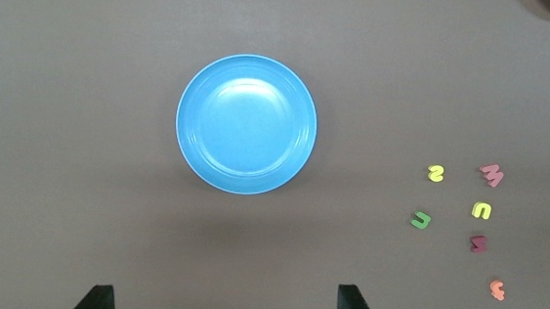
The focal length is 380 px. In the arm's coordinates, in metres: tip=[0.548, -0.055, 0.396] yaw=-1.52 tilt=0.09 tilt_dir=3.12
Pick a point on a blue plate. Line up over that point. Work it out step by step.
Blue plate: at (247, 125)
Where the gripper would land: (246, 144)
Error right in the image ≈ 0.003 m
Error up in the image ≈ 0.028 m
Image right, in the arm's axes = (cos(yaw), sin(yaw)) = (cos(-1.52), sin(-1.52)) = (0.051, -0.999)
Image up, in the arm's axes = (-sin(yaw), cos(yaw)) = (0.999, 0.051)
Move = error right × image right + error up × image up = 0.003 × (0.051, -0.999) + 0.028 × (0.999, 0.051) = (0.028, -0.002) m
Goal = tip + move = (0.548, -0.055) + (0.028, -0.002) = (0.576, -0.057) m
Distance to move = √(0.028² + (-0.002)²) = 0.028 m
Lined up before moving (within 0.02 m)? 0.028 ≥ 0.02, so no
